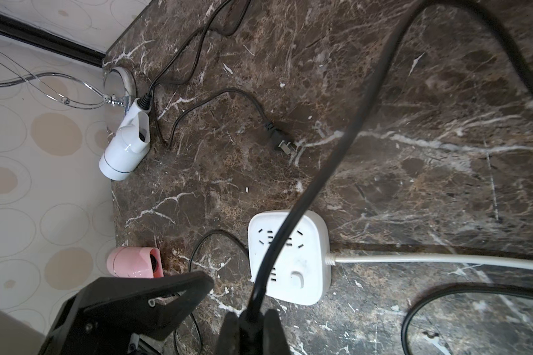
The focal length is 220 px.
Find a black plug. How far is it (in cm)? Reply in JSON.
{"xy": [283, 142], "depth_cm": 26.0}
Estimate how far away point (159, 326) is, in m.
0.167
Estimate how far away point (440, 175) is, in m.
0.192
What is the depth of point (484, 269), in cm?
17.9
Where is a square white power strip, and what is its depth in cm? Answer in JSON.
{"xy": [298, 284], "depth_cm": 24.4}
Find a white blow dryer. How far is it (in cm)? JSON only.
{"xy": [127, 148], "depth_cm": 43.8}
